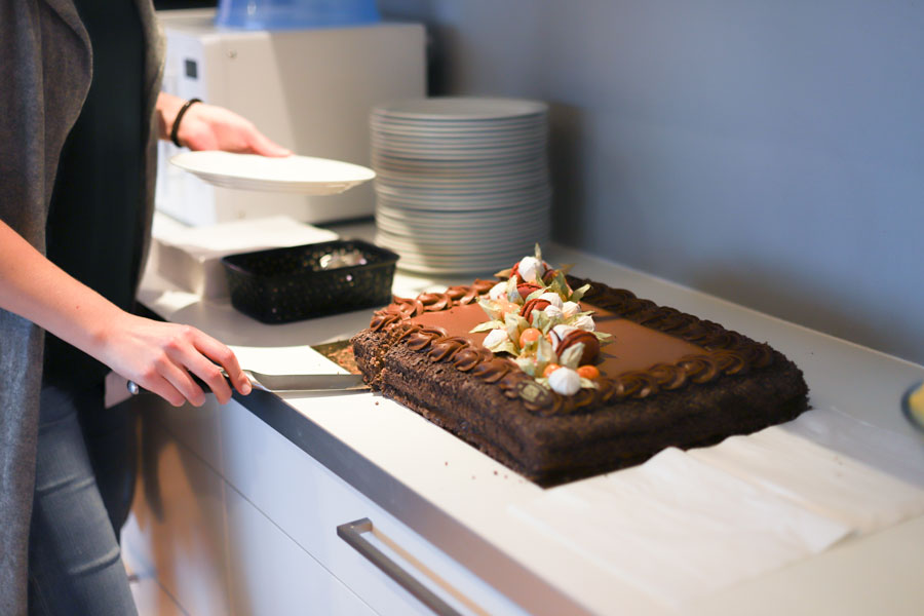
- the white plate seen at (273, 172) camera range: 1.5 m.
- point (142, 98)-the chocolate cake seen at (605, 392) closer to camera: The chocolate cake seen at (605, 392).
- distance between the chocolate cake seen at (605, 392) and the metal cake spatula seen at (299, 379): 0.3 m.
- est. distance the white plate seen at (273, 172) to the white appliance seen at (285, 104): 0.4 m.
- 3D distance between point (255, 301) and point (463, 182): 0.3 m.
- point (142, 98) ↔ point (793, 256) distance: 0.7 m.
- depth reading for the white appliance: 1.9 m.
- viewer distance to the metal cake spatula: 1.4 m.
